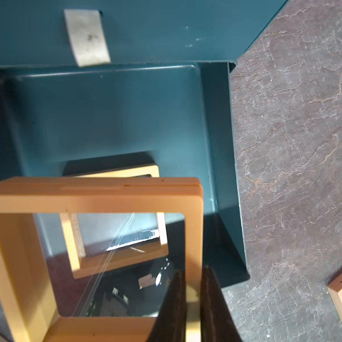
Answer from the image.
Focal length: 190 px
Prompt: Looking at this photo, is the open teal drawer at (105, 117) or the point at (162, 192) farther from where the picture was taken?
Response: The open teal drawer at (105, 117)

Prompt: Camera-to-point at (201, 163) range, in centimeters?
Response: Approximately 21.4 centimeters

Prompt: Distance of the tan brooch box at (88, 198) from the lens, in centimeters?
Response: Approximately 7.9 centimeters

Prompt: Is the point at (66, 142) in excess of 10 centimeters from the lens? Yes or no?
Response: Yes

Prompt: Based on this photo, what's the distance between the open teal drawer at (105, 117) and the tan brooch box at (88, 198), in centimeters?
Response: Approximately 12.9 centimeters

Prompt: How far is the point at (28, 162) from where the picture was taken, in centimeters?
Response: Approximately 18.8 centimeters

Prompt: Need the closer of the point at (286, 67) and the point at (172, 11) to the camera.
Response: The point at (172, 11)

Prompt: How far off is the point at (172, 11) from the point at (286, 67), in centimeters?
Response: Approximately 31.9 centimeters

